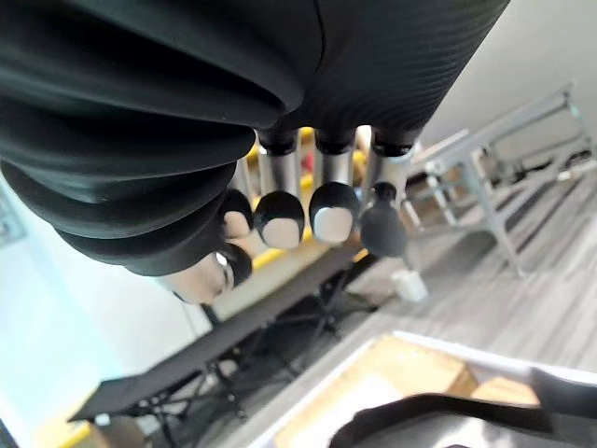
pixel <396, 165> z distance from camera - 11.6 centimetres
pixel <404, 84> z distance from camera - 7.5 centimetres
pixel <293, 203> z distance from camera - 12.1 centimetres
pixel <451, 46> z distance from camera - 6.3 centimetres
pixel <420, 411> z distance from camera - 23.5 centimetres
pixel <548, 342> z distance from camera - 84.8 centimetres
